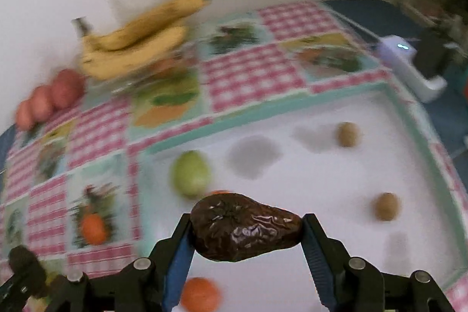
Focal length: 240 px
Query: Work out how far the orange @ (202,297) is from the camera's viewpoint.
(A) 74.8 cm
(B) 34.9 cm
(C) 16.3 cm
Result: (C)
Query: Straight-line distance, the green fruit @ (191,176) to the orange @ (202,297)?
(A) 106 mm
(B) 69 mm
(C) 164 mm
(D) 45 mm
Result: (A)
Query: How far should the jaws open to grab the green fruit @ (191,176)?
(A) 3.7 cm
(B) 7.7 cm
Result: (A)
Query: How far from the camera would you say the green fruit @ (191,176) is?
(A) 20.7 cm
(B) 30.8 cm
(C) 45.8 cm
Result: (A)
